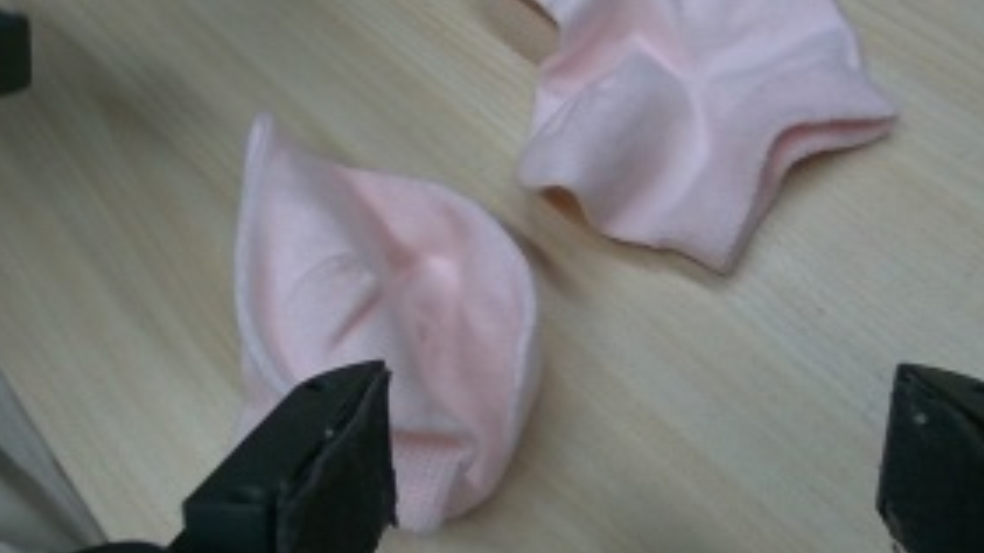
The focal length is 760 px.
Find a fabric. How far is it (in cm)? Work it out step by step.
Position in the image: (709, 85)
Edges: (537, 108), (891, 108)
Size in pixels = 891 - 537 = 354 px
Actual size ≈ 8.5 cm
Distance from the camera = focal length · actual size / size in pixels = 760 · 8.5 / 354 = 18.2 cm
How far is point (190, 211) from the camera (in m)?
0.207
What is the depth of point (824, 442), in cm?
15.6
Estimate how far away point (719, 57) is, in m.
0.189
